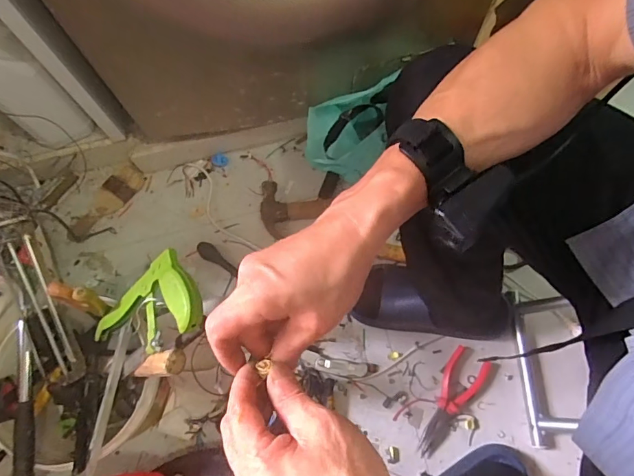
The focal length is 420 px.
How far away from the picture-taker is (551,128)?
1.074ft

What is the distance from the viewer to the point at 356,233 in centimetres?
29.4

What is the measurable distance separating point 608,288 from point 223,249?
0.61 m

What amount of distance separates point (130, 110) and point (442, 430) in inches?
29.14

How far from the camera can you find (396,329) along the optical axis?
29.15 inches

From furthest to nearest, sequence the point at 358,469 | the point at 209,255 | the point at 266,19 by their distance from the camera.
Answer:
the point at 209,255, the point at 266,19, the point at 358,469

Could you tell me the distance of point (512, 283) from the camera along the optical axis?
768 millimetres

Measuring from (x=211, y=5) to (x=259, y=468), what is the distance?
19.37 inches

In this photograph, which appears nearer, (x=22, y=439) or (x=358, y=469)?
(x=358, y=469)

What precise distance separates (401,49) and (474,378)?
558 millimetres

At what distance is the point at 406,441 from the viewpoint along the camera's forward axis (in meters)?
0.70

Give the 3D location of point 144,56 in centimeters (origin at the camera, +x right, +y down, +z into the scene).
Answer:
(-23.7, -24.8, 58.3)

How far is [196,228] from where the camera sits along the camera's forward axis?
0.82m

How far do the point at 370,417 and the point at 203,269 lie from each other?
0.40m

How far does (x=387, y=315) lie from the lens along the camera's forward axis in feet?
2.37

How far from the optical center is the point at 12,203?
72.9 centimetres

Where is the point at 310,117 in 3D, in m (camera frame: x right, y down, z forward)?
(-0.010, -0.196, 0.691)

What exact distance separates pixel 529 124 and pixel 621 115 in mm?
165

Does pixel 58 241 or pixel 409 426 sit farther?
pixel 58 241

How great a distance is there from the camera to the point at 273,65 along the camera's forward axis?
24.44 inches

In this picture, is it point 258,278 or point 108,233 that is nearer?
point 258,278

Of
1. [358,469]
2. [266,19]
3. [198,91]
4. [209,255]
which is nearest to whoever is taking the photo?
[358,469]

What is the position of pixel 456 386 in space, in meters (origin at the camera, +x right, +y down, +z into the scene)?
(0.236, 0.252, 0.719)
